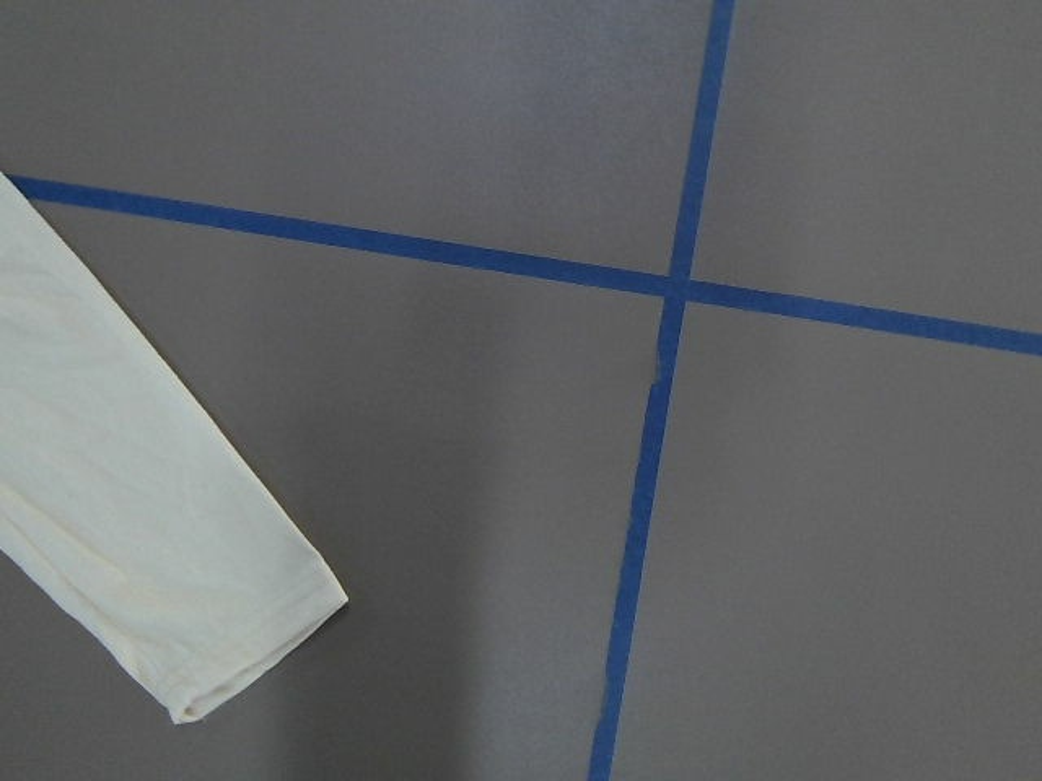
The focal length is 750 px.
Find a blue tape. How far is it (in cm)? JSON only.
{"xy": [171, 210], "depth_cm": 35.7}
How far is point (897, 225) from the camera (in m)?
0.350
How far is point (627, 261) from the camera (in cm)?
35.2
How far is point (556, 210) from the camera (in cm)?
35.3
